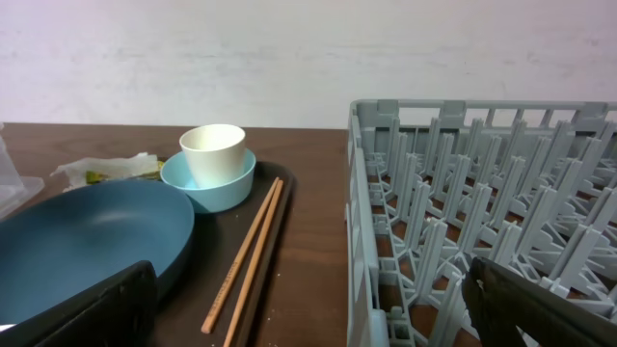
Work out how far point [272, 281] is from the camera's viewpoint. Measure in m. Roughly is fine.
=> 0.30 m
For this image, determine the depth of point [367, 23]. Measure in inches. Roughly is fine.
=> 20 in
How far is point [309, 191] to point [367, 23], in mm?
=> 303 mm
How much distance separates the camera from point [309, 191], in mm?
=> 430 mm
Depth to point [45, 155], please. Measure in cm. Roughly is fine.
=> 54 cm
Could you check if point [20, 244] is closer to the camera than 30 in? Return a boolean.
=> true
